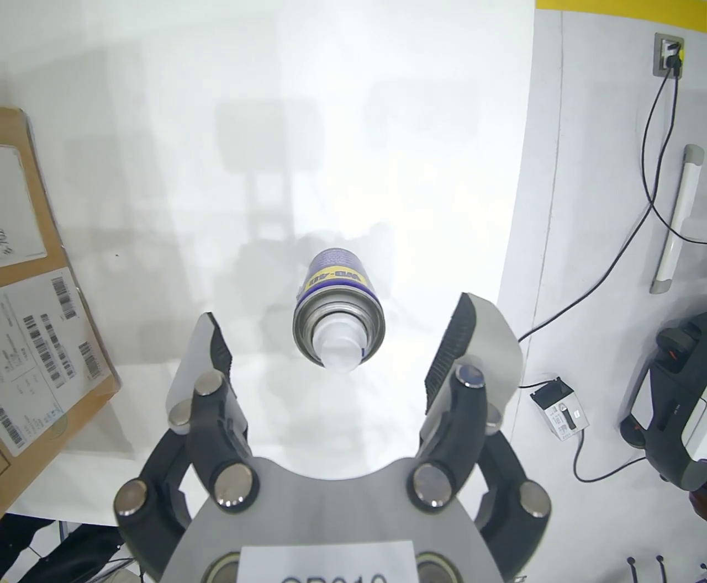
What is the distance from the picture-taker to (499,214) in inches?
7.85

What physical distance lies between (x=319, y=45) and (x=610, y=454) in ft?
5.936

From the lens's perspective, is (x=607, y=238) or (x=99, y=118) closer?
(x=99, y=118)

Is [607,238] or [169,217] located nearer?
[169,217]

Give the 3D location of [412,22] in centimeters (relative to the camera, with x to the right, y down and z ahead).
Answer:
(4.3, -17.5, 15.2)

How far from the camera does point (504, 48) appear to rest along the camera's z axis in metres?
0.158

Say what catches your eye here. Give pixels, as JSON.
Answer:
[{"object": "spray can", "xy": [338, 309]}, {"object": "floor socket", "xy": [668, 52]}]

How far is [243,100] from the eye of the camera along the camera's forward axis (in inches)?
6.54

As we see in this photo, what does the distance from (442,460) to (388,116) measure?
19.5cm

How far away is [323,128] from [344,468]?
322mm

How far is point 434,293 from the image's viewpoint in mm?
223

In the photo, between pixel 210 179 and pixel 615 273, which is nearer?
pixel 210 179

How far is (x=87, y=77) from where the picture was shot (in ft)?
0.506

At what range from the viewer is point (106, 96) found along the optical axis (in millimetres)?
160

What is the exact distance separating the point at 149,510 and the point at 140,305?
20.1 cm

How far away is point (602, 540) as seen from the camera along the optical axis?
1.411m

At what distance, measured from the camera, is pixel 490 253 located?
0.211 meters

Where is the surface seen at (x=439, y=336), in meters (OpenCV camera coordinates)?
(0.085, 0.034, 0.238)
